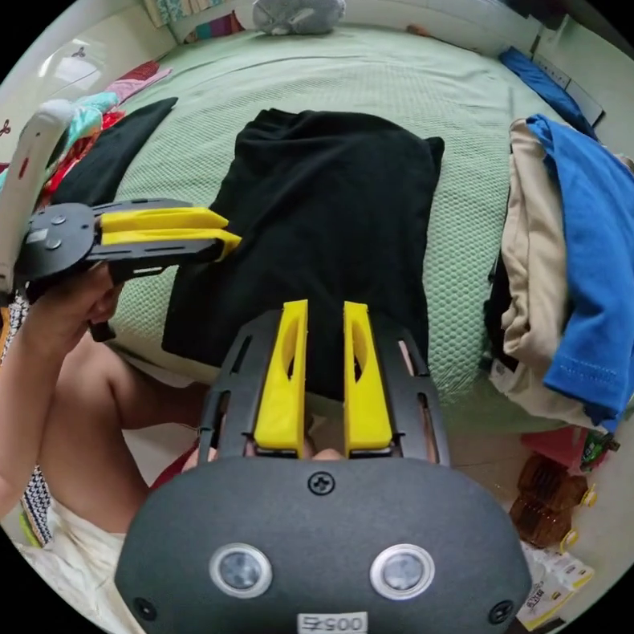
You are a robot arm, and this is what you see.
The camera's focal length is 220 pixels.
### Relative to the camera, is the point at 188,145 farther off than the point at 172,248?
yes

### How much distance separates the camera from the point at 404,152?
18.5 centimeters

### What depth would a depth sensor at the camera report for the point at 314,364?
18.2 centimeters

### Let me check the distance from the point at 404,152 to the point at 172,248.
23.6 centimeters

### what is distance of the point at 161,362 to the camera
24.5 centimeters

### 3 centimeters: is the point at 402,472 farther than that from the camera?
yes

